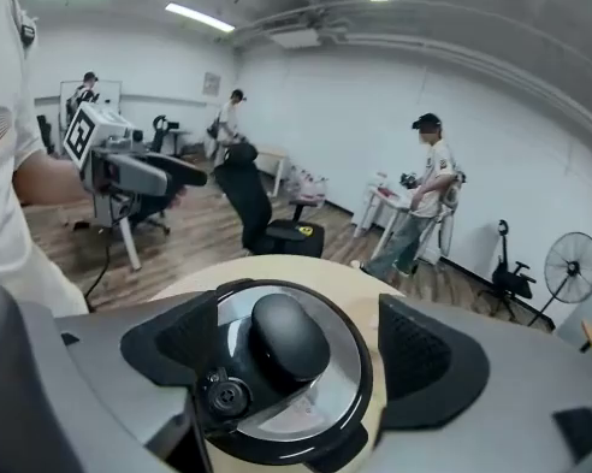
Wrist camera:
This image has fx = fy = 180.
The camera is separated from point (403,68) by 1.75 metres.
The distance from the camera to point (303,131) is 3.09 metres.
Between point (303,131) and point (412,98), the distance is 1.97 metres.
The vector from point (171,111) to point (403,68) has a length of 4.73 metres.
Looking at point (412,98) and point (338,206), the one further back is point (338,206).
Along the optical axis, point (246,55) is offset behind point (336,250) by 1.05 metres.
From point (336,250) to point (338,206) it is 1.29 metres.
